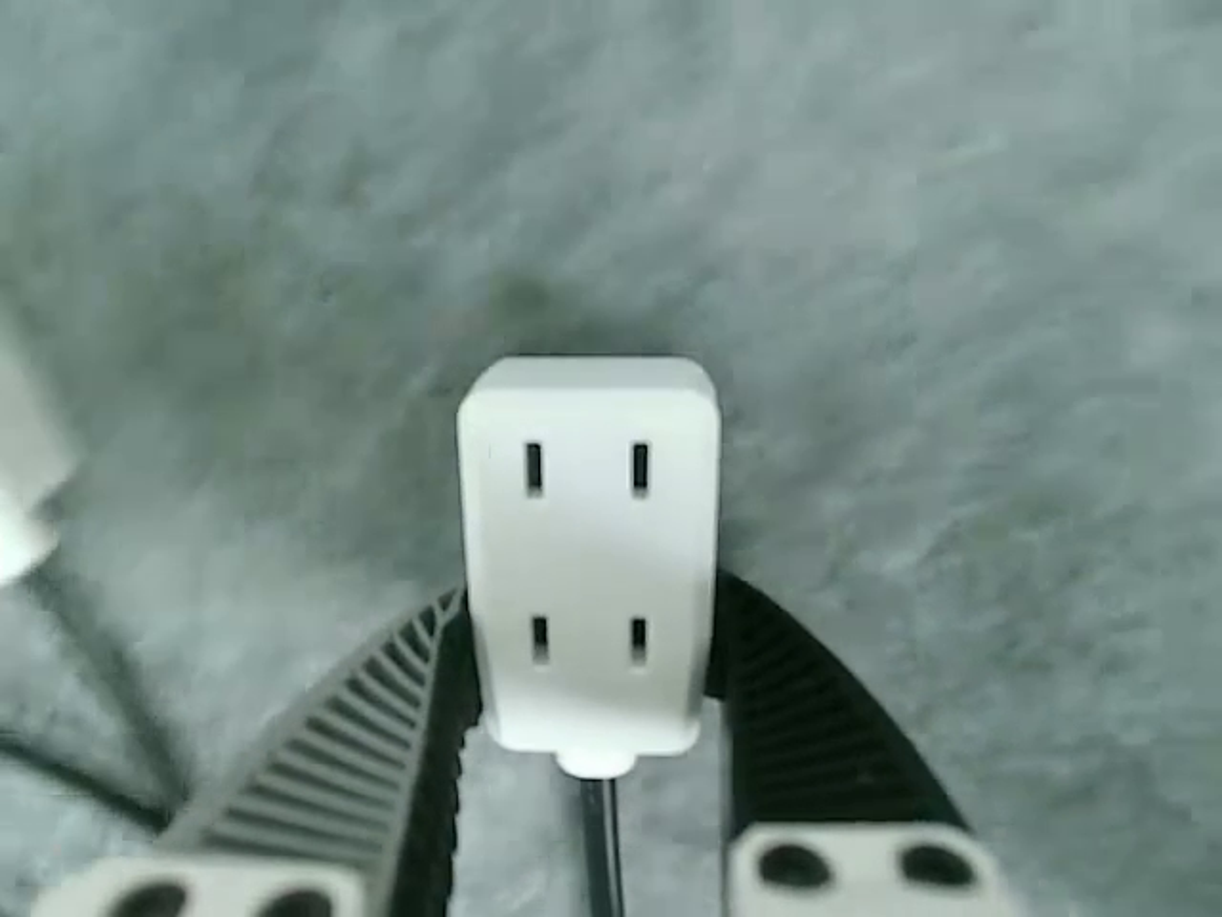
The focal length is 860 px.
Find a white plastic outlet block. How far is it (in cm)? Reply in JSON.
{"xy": [587, 453], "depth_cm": 10.5}
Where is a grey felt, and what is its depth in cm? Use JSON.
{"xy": [923, 224], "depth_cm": 11.1}
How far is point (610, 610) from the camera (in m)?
0.112
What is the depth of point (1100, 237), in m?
0.112
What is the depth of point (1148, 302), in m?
0.116
